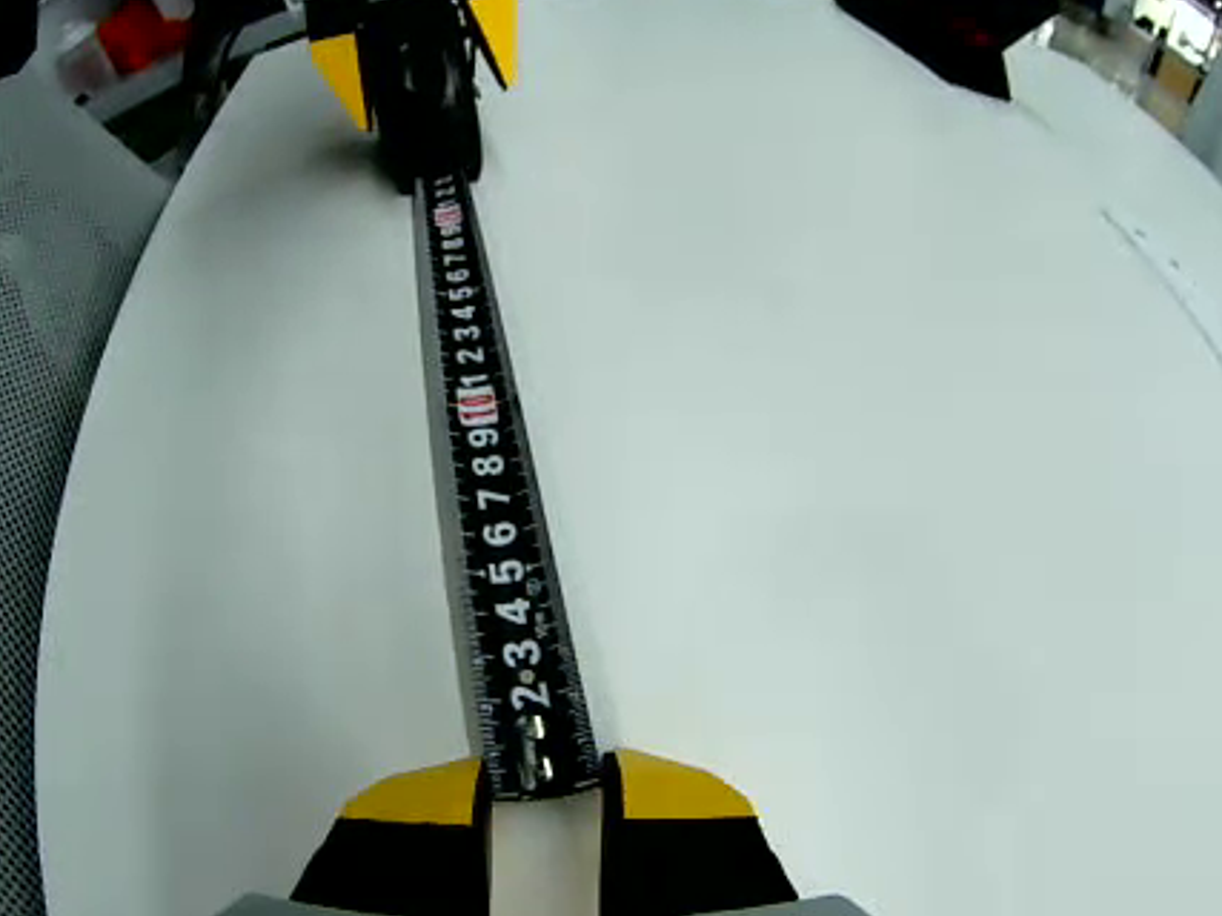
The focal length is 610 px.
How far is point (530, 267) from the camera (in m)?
0.22
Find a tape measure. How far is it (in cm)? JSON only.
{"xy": [536, 745], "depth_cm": 11.7}
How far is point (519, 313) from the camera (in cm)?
20.6
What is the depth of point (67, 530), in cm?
16.8
